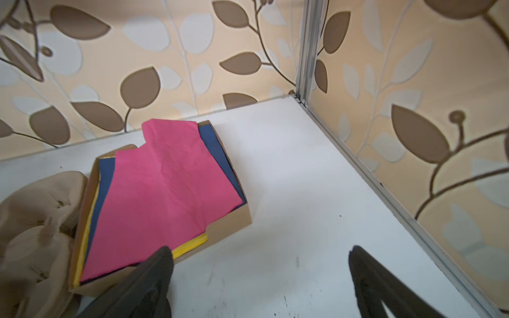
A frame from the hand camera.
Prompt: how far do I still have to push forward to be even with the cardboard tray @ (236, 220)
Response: 12.4 centimeters

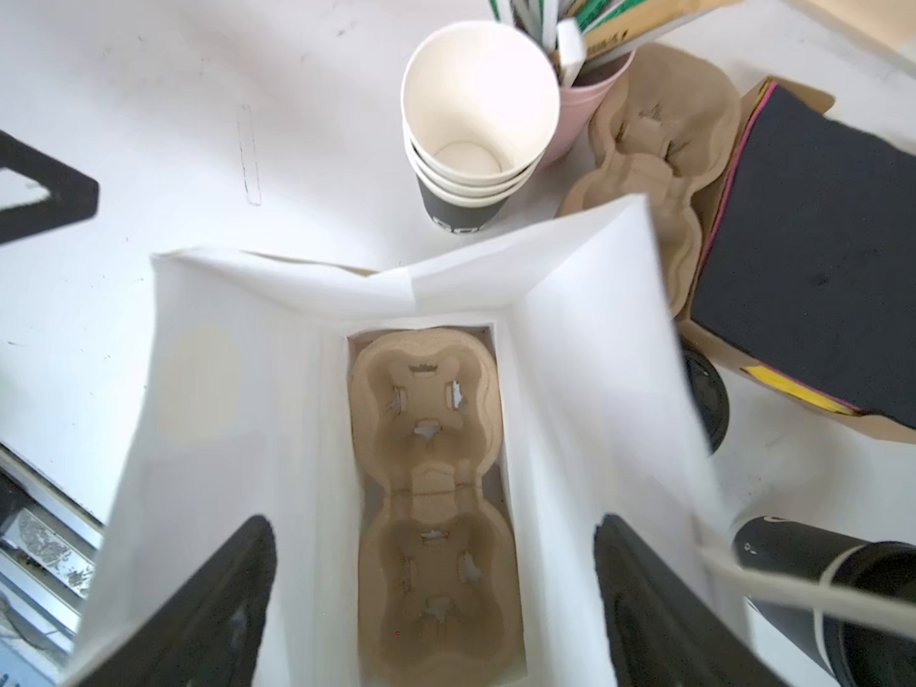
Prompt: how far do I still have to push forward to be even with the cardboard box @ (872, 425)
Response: 19.3 centimeters

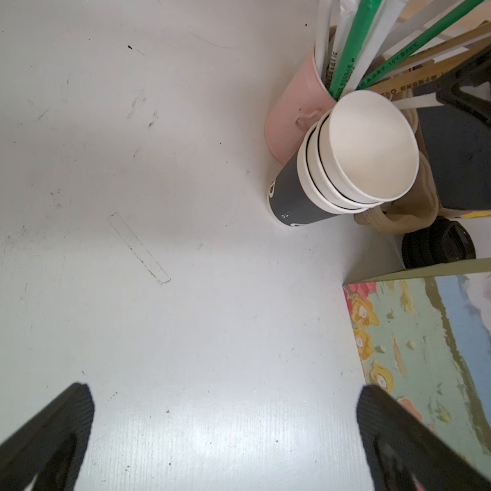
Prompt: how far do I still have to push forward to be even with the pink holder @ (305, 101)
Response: 24.5 centimeters

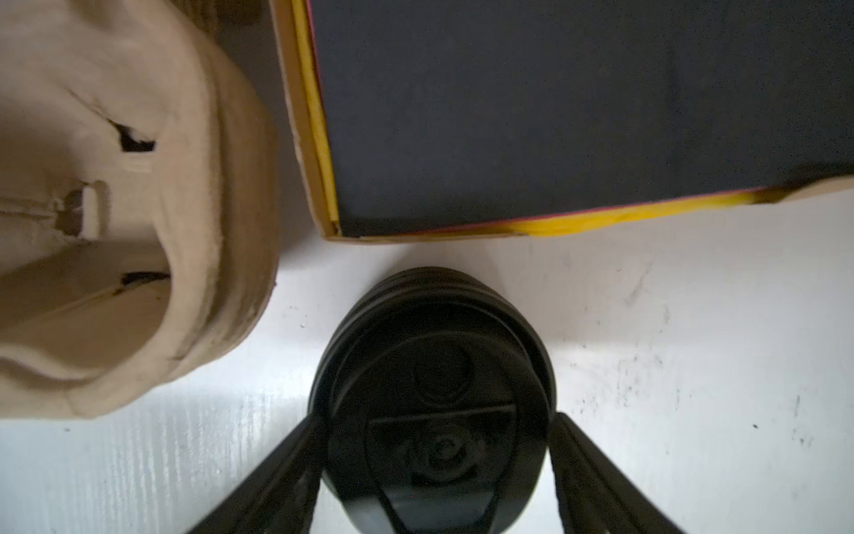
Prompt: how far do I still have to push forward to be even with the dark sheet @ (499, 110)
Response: 4.1 centimeters

